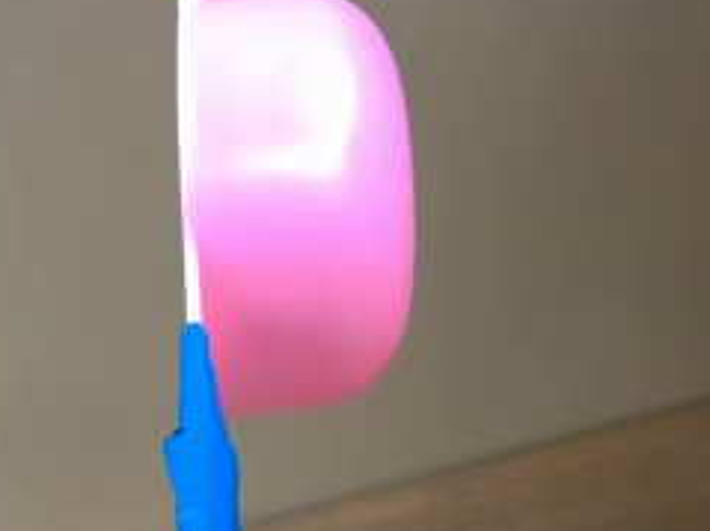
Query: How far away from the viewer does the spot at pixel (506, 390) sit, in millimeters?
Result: 620mm
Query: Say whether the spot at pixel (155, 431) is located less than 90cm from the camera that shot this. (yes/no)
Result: yes
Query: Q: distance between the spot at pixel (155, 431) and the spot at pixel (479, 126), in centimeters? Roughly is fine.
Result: 26cm
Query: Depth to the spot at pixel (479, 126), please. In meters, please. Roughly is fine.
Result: 0.52m
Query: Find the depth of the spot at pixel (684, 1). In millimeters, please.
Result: 511mm
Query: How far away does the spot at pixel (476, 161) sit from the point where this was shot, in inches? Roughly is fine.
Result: 21in
